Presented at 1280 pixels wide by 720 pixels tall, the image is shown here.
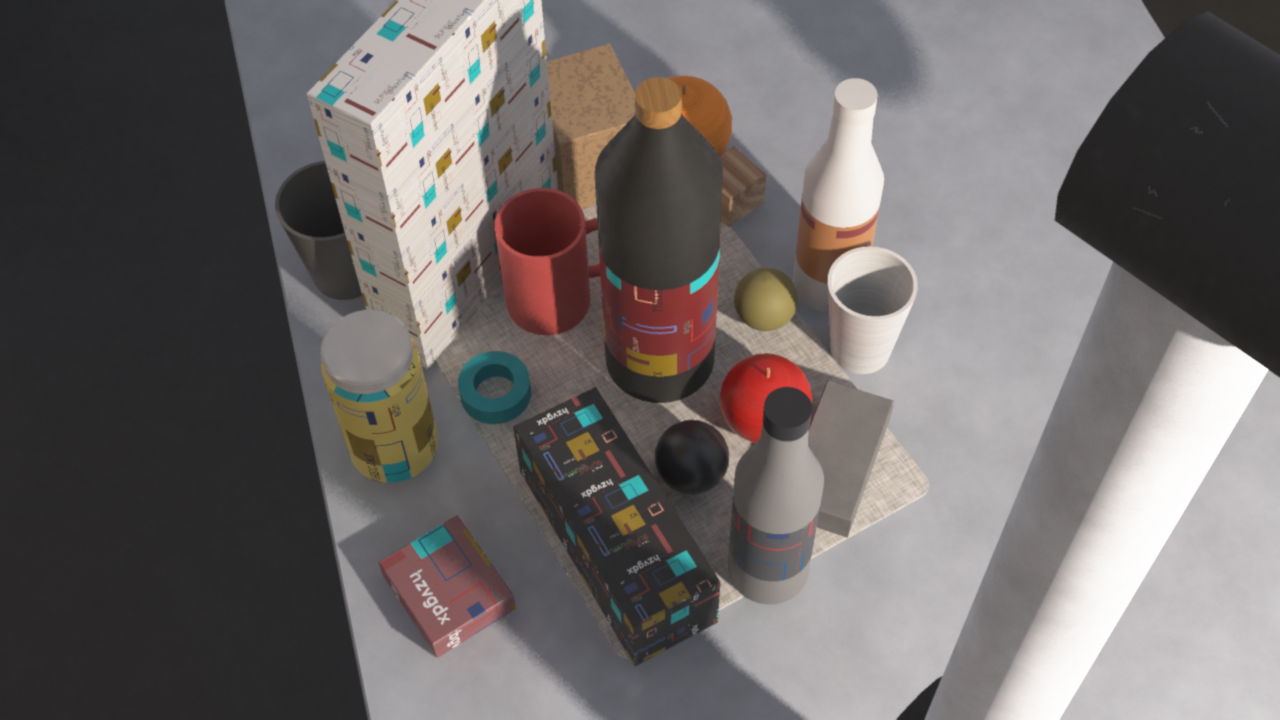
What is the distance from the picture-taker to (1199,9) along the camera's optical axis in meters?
2.34

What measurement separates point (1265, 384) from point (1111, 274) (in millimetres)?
814

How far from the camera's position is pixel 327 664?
1.82 meters

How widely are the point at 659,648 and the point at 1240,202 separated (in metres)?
0.75

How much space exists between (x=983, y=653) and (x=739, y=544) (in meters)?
0.39

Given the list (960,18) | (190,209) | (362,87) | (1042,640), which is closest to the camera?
(1042,640)

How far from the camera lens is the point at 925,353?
1.30m

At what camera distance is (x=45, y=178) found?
220.2cm

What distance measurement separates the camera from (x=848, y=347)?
1259 mm

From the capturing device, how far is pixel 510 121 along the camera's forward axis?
1.22 m

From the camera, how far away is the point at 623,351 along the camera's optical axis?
1.23m

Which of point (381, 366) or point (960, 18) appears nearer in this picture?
point (381, 366)

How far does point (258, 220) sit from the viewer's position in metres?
2.16

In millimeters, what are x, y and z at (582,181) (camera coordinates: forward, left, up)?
(1351, 48, 149)

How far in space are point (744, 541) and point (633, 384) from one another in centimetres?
19.7

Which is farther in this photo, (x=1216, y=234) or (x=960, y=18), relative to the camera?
(x=960, y=18)

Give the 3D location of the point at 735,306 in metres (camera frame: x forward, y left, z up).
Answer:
(1.295, -0.076, 0.043)
